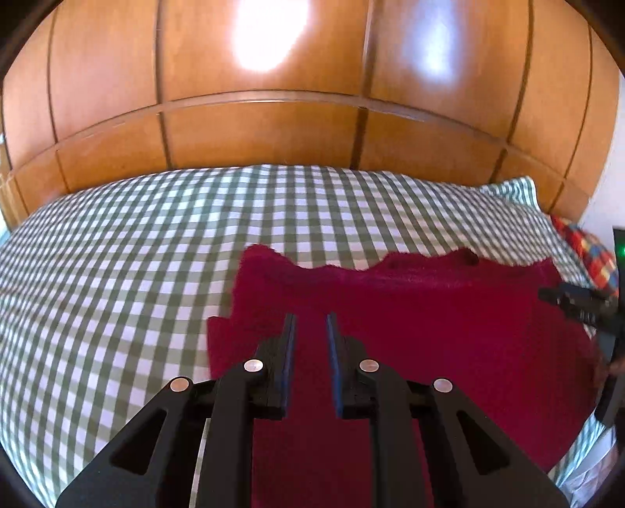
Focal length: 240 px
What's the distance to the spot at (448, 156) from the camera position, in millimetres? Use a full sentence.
The spot at (448, 156) appears at a camera distance of 444 mm.
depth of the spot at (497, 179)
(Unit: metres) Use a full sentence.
The distance between the lens and the spot at (497, 179) is 0.480 m.
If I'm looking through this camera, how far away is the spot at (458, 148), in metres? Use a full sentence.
The depth of the spot at (458, 148) is 0.429 m.
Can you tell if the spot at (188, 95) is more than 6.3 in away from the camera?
yes
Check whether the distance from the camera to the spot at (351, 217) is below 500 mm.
yes
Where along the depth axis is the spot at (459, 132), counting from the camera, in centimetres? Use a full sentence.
From where the picture was taken, the spot at (459, 132) is about 40.1 cm away.
